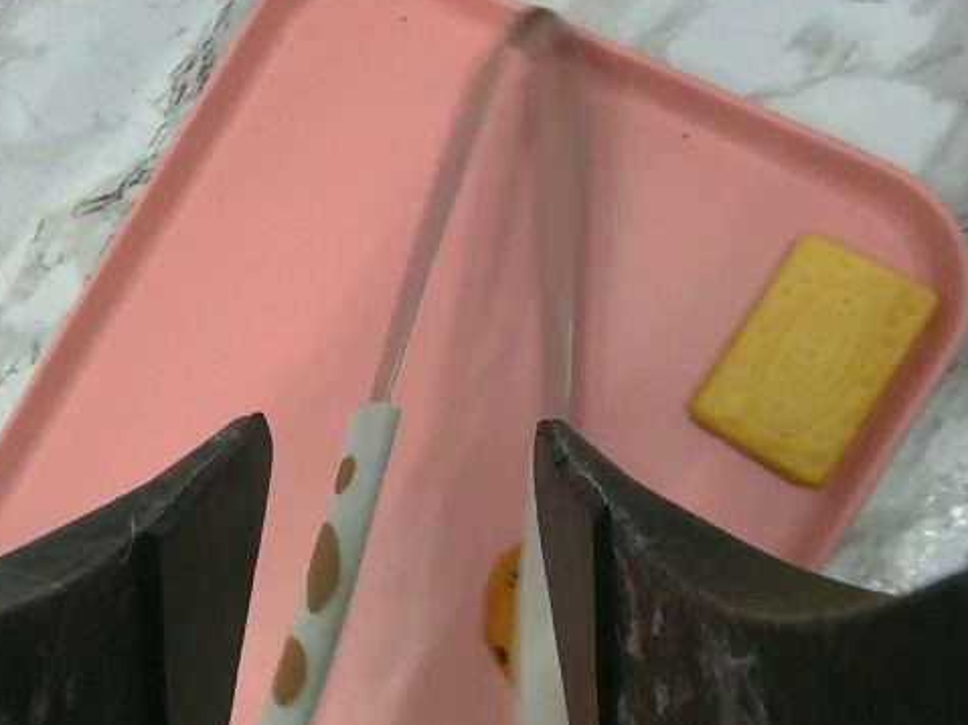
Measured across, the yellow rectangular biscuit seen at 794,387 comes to 3.4 cm.
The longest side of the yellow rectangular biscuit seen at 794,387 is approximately 5.6 cm.
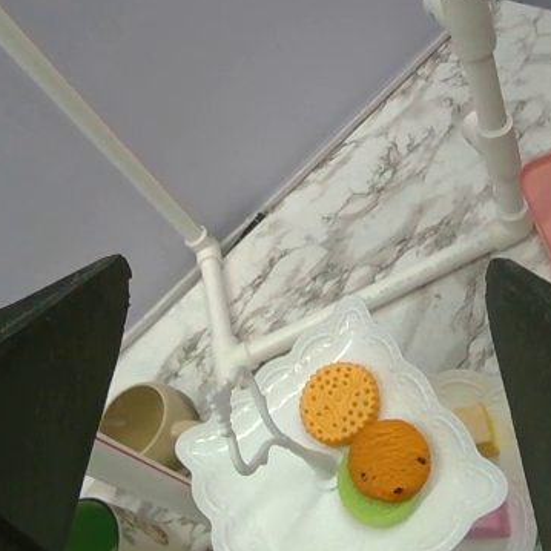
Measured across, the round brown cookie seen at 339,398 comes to 4.8 cm.
